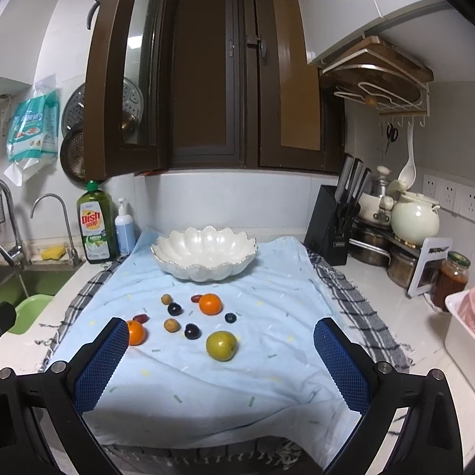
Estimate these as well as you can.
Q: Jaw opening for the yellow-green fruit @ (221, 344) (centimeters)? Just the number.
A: 4.8
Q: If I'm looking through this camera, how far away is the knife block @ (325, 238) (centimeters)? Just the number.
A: 61.2
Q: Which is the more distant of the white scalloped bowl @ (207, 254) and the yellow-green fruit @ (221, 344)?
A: white scalloped bowl
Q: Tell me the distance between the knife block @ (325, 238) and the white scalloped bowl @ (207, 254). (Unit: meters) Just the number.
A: 0.356
